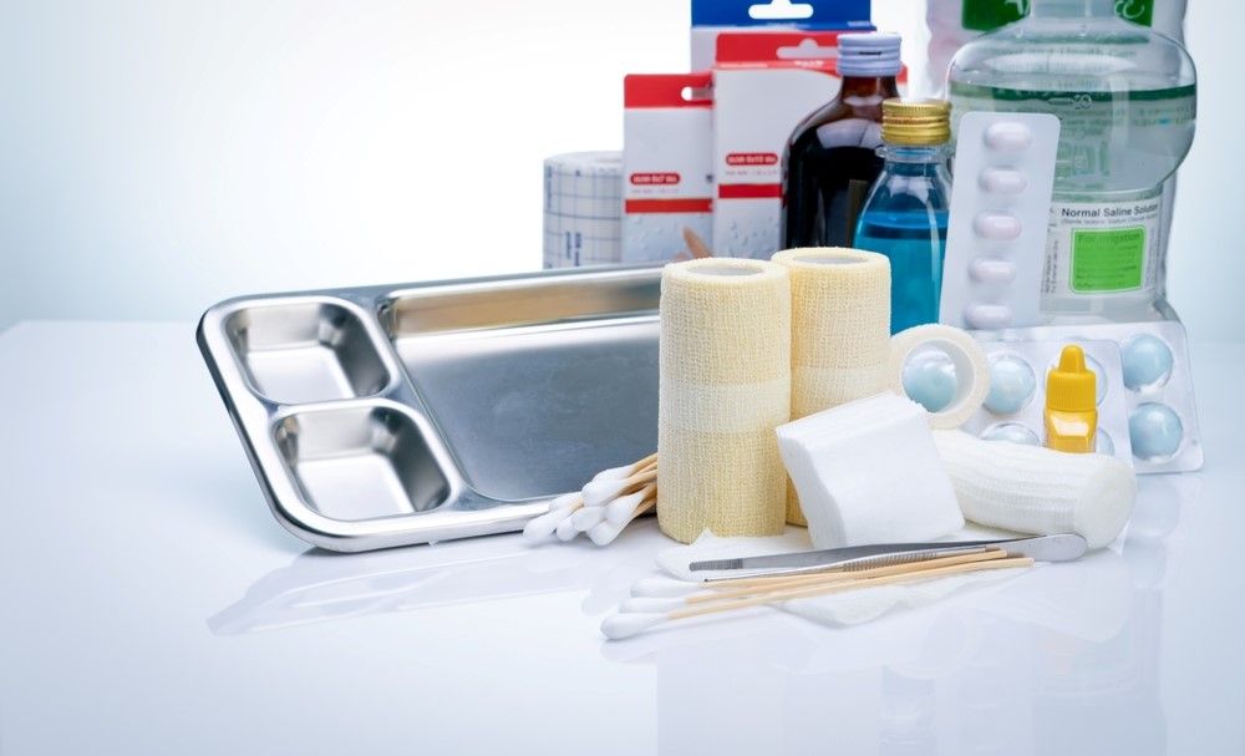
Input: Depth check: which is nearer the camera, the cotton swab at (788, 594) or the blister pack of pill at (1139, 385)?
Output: the cotton swab
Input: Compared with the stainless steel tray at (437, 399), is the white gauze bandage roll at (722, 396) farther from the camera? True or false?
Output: false
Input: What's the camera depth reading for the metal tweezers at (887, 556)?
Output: around 82.1 cm
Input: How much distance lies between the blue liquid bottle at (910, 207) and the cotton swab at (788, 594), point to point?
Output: around 21.7 cm
